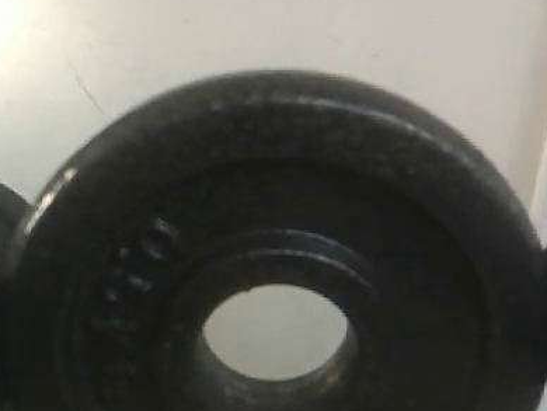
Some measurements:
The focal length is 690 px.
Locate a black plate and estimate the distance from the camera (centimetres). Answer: (274, 310), 26.5 centimetres
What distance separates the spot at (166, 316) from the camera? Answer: 9.9 centimetres
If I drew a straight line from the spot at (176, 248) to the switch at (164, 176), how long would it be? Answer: There isn't a switch in this view.
